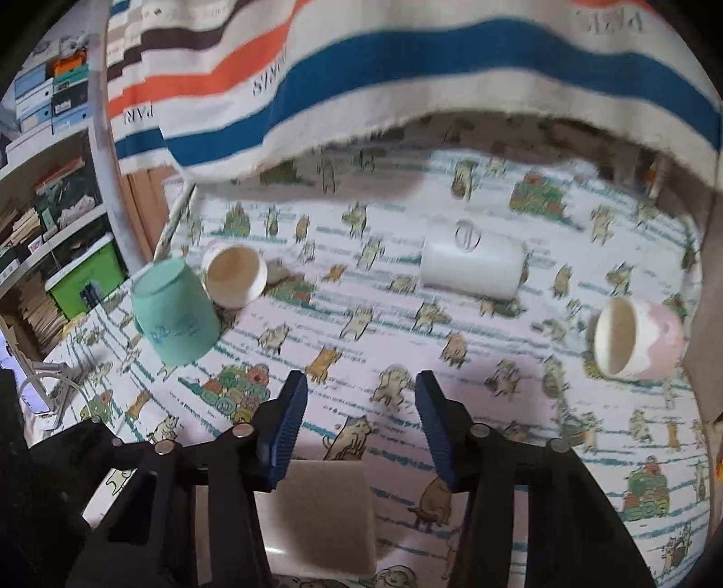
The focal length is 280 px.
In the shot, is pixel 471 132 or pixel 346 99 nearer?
pixel 346 99

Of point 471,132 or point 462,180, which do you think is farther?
point 471,132

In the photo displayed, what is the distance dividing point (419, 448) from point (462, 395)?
0.196ft

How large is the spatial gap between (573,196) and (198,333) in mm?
460

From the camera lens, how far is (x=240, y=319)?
303 mm

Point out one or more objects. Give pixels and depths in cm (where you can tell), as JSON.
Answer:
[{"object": "striped cloth", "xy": [407, 82], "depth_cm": 21.2}, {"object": "beige cup", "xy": [323, 516]}, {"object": "pink-and-white cup", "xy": [637, 339]}]

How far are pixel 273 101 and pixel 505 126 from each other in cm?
36.2

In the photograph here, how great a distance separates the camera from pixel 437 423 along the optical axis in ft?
0.282

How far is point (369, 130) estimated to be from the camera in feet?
0.769

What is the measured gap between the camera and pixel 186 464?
6.2cm

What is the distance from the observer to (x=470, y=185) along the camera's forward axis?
0.309 metres

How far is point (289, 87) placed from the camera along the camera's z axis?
0.228m

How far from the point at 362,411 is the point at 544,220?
30.9 cm

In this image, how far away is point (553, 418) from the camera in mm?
175

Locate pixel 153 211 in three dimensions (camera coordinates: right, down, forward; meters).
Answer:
(-1.066, -0.481, 1.066)

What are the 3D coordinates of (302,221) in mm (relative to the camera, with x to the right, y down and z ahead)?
(-94, -134, 424)

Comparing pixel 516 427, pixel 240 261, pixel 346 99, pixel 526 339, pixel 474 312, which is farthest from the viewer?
pixel 240 261

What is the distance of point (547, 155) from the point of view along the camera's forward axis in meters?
0.300
